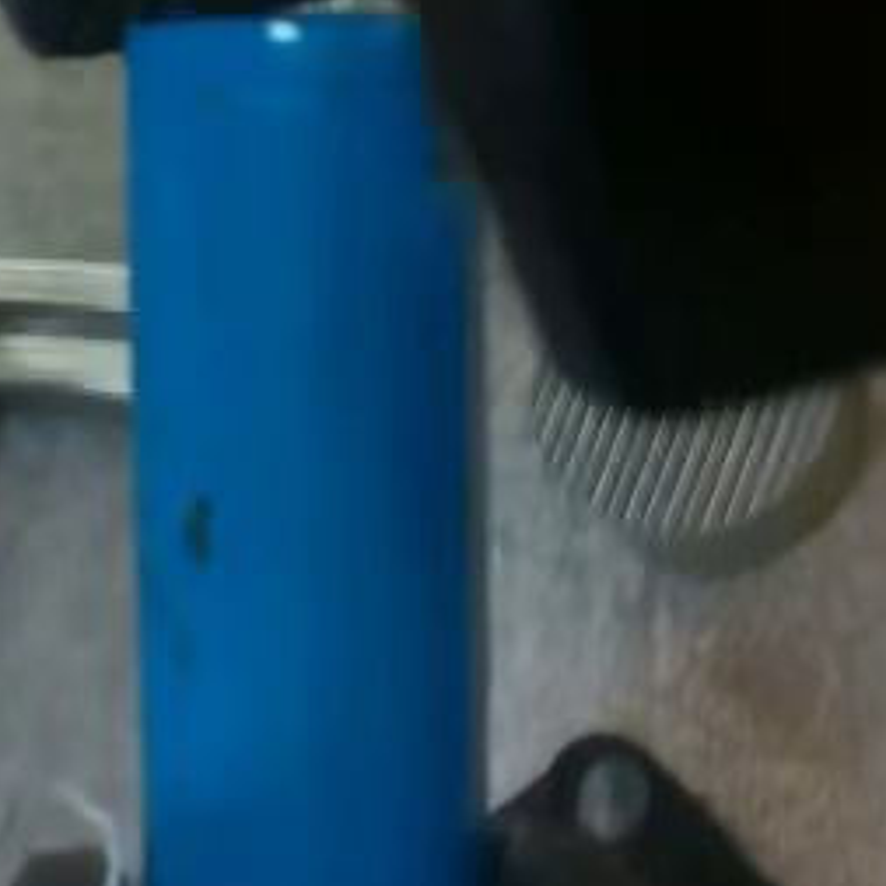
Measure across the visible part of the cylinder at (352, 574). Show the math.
Real size ≈ 1.4 cm
Opposite edges: (143, 580), (482, 571)
Apparent size = √((482 - 143)² + (580 - 571)²) = 339 px
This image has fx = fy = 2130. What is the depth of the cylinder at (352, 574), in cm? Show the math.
Depth = focal length · real size / apparent size = 2130 · 1.4 / 339 = 8.8 cm
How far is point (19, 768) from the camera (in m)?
0.38
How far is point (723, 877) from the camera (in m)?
0.32
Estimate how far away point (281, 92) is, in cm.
7.9
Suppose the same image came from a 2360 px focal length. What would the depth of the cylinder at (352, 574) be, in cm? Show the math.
Depth = focal length · real size / apparent size = 2360 · 1.4 / 339 = 9.7 cm
